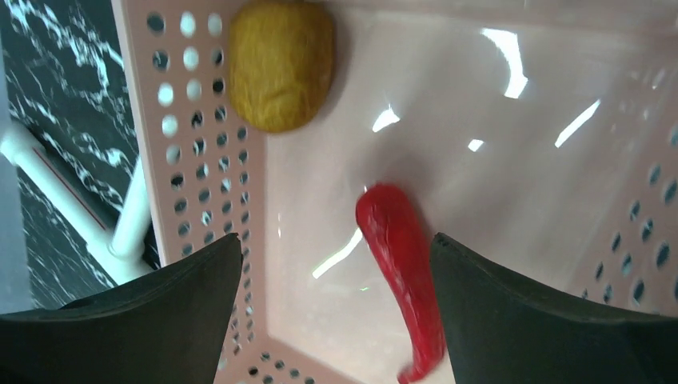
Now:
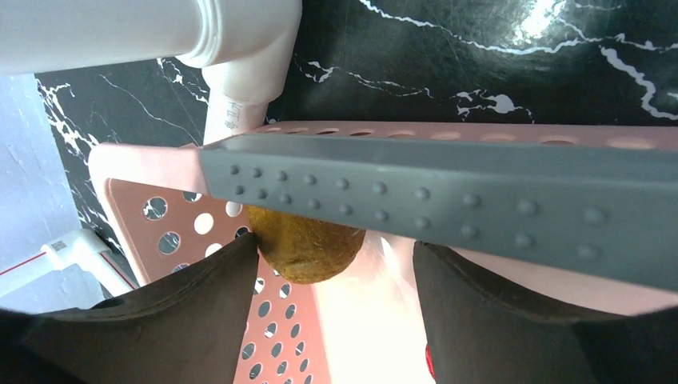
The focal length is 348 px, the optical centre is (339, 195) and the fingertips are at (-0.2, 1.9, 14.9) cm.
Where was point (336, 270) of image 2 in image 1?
[306, 114]
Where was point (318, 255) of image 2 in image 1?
[299, 86]
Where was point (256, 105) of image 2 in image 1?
out of view
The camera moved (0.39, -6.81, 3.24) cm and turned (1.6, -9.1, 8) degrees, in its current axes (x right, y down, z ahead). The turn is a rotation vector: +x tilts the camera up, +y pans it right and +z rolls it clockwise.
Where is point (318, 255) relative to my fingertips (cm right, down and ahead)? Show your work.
Same point in image 1: (299, 86)
Lens distortion: small
Corrected for the turn = (299, 86) rotated by (-1.6, 9.1, -8) degrees = (341, 100)
Disparity in y = 100 - 255 = -155 px
Pixels from centre = 100 - 195 = -95 px
Depth = (focal length * move down - pixels from centre * move ahead) / disparity = (348 * (-6.81) - (-95) * 3.24) / (-155) = (-2369.88 - (-307.8)) / (-155) = -2062.08 / (-155) = 13.3 cm
Right of the camera = (x - centre x) * depth / focal length = (318 - 339) * 13.3 / 348 = -0.8 cm
Down from the camera = (y - centre y) * depth / focal length = (255 - 195) * 13.3 / 348 = 2.3 cm
Offset = (right, down, depth) - fingertips = (-0.8, 2.3, 13.3) - (-0.2, 1.9, 14.9) = (-0.6, 0.4, -1.6) cm
Between the fingers? yes
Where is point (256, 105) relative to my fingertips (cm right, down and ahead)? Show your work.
Same point in image 1: out of view, so can't triangulate
Depth by eye ≈ 13.4 cm
Right of the camera = (x - centre x) * depth / focal length = (256 - 339) * 13.4 / 348 = -3.2 cm
Down from the camera = (y - centre y) * depth / focal length = (105 - 195) * 13.4 / 348 = -3.5 cm
Offset = (right, down, depth) - fingertips = (-3.2, -3.5, 13.4) - (-0.2, 1.9, 14.9) = (-3.0, -5.4, -1.5) cm
Between the fingers? no
